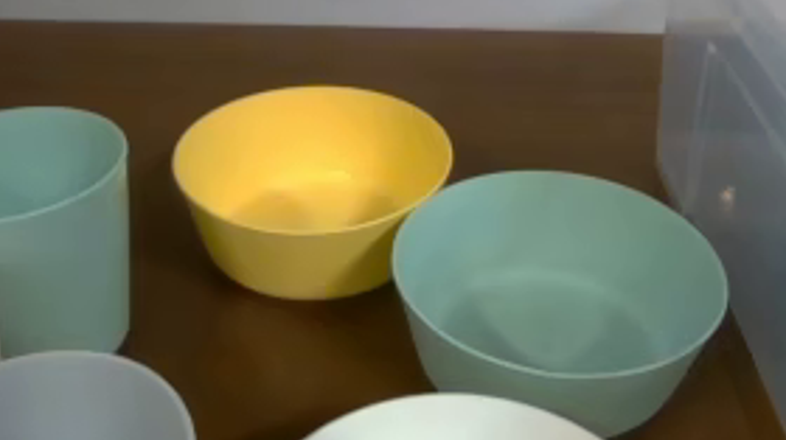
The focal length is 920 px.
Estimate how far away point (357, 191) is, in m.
0.443
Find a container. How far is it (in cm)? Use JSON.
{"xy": [562, 284], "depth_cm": 38.8}
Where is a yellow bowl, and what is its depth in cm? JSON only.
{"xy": [312, 161], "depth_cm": 44.7}
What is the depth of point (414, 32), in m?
0.621
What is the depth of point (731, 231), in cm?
37.0
